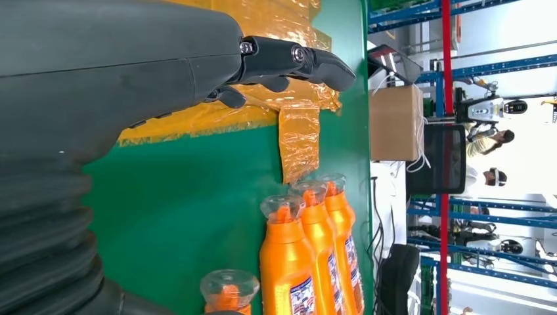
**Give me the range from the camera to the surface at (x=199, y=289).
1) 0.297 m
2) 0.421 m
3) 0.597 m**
1)

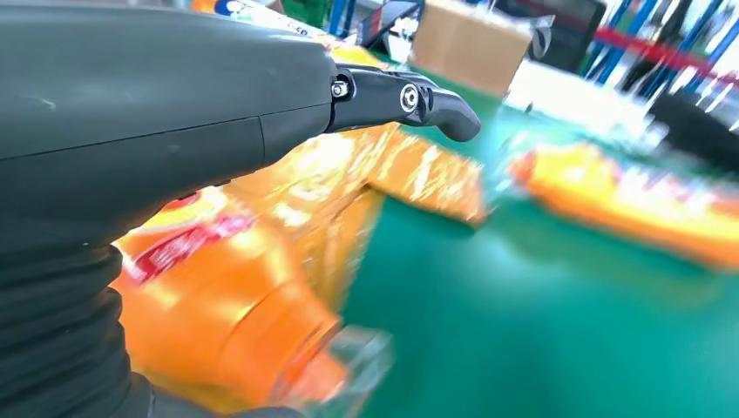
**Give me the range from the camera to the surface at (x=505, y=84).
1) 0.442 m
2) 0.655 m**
2)

